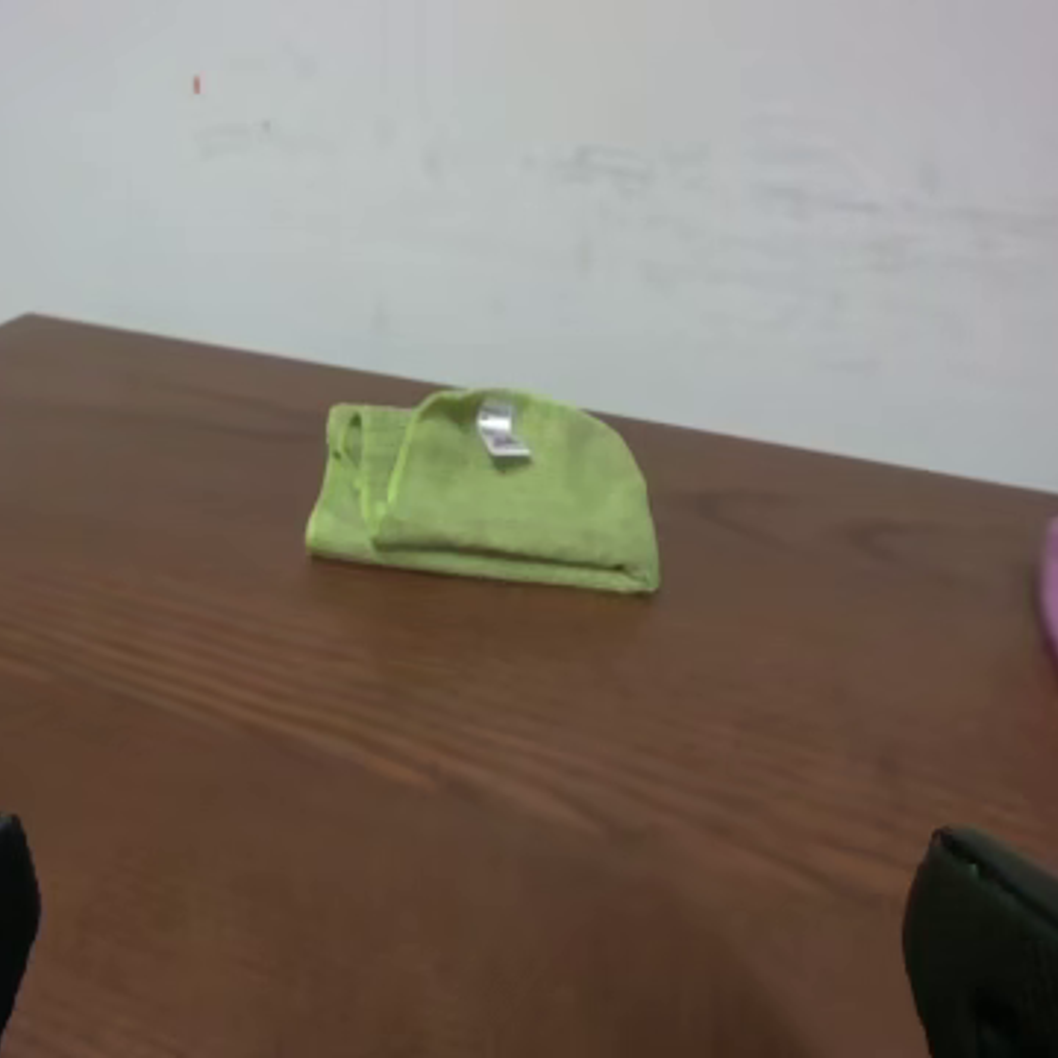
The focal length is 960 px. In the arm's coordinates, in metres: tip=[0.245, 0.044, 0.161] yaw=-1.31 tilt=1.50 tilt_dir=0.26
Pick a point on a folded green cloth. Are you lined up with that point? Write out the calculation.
Folded green cloth: pixel (489, 492)
Spot straight below the gripper: below the image
Error right in the image ≈ 0.019 m
Error up in the image ≈ 0.350 m
Image right, in the arm's axes = (cos(yaw), sin(yaw)) = (cos(-1.31), sin(-1.31)) = (0.258, -0.966)
Image up, in the arm's axes = (-sin(yaw), cos(yaw)) = (0.966, 0.258)
Move = error right * image right + error up * image up = 0.019 * (0.258, -0.966) + 0.350 * (0.966, 0.258) = (0.343, 0.072) m
Goal = tip + move = (0.245, 0.044) + (0.343, 0.072) = (0.588, 0.116) m
Length of the move = sqrt(0.343^2 + 0.072^2) = 0.350 m
Lined up (within 0.02 m)? 0.350 >= 0.02, so no
